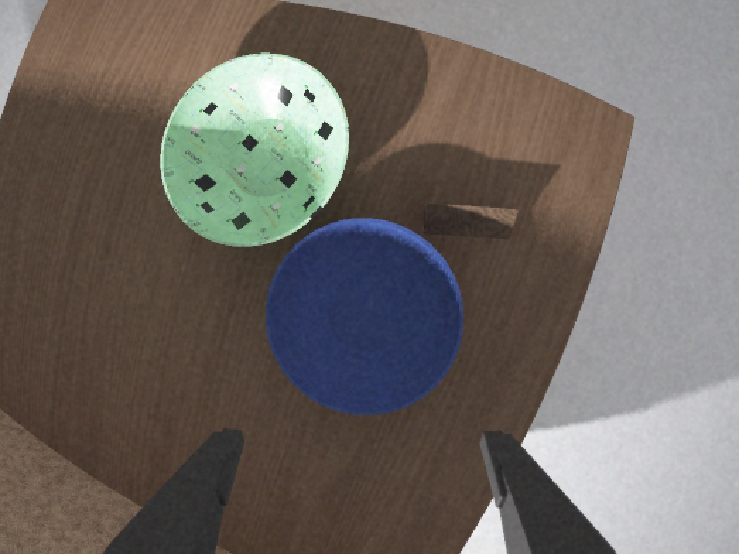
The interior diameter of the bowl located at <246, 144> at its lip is 23 cm.
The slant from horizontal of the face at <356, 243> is 40 deg.
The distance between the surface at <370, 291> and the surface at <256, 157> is 23 cm.
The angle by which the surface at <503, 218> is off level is 53 deg.
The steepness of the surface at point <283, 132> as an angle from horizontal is 0 deg.
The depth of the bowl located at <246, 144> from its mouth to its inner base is 7 cm.
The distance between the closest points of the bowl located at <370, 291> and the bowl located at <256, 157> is 1 cm.
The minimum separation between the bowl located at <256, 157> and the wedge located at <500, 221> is 10 cm.
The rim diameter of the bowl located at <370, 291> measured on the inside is 22 cm.
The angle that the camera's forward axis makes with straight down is 6 deg.
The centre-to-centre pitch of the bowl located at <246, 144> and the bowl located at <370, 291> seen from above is 24 cm.
